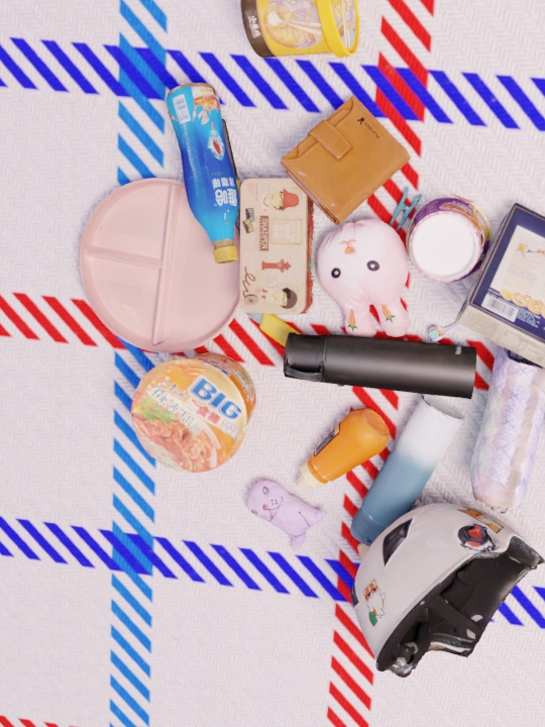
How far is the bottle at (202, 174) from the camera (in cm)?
115.0
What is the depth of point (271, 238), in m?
1.142
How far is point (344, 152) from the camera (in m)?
1.118
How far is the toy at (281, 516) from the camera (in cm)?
127.7
